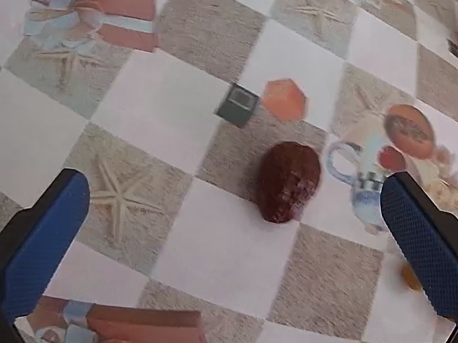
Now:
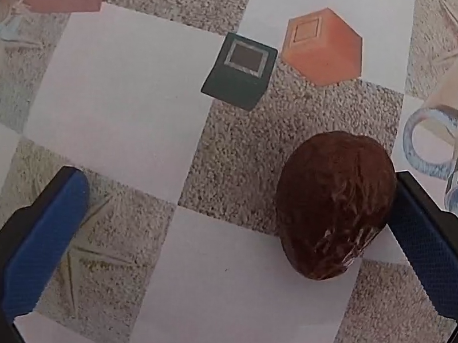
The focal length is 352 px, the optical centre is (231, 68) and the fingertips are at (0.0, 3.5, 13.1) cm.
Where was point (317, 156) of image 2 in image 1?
[281, 151]
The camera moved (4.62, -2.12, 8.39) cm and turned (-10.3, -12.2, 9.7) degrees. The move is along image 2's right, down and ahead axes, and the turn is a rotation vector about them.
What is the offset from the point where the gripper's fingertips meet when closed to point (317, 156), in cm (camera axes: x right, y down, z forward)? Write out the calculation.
Same point in image 1: (281, 151)
Lens distortion: small
Without the rotation = (281, 151) rotated by (10.3, 12.2, -9.7) degrees = (367, 73)
Parallax in y = 73 - 156 = -83 px
Pixels from centre = 73 - 68 = 5 px
Depth = (focal length * move down - pixels from centre * move ahead) / parallax = (352 * (-2.12) - 5 * 8.39) / (-83) = (-746.24 - 41.95) / (-83) = -788.19 / (-83) = 9.5 cm
Right of the camera ~ 2.4 cm
Down from the camera ~ 2.5 cm
Offset = (right, down, depth) - fingertips = (2.4, 2.5, 9.5) - (0.0, 3.5, 13.1) = (2.4, -1.0, -3.6) cm
If I closed now, would that point be between the fingertips? no
